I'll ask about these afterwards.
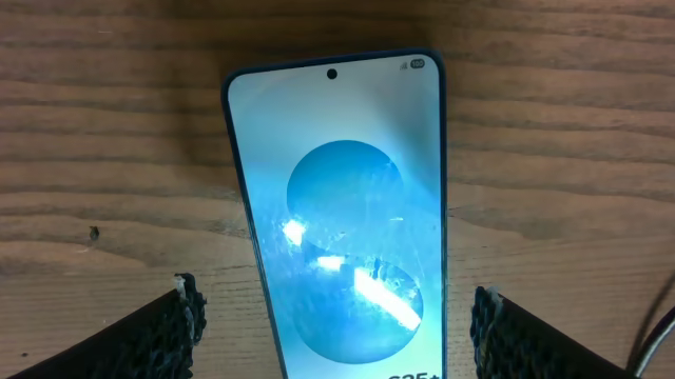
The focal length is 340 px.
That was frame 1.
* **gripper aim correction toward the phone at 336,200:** left by 0.1 cm; up by 1.3 cm
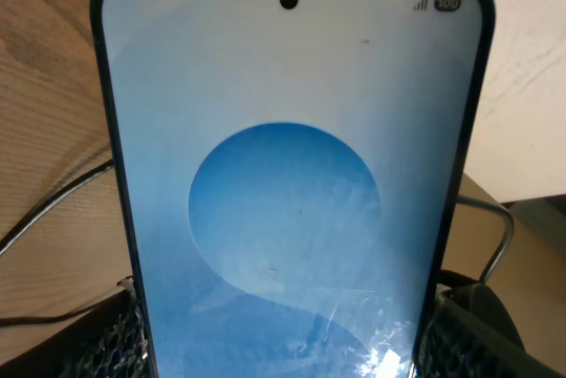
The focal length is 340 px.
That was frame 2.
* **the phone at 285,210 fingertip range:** 3.3 cm
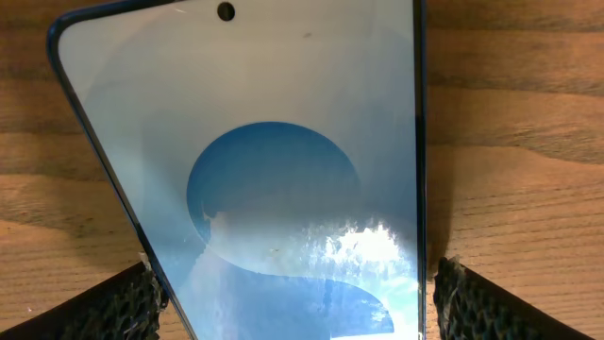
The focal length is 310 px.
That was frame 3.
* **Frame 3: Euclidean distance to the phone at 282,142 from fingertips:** 4.5 cm
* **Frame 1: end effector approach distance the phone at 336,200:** 4.1 cm
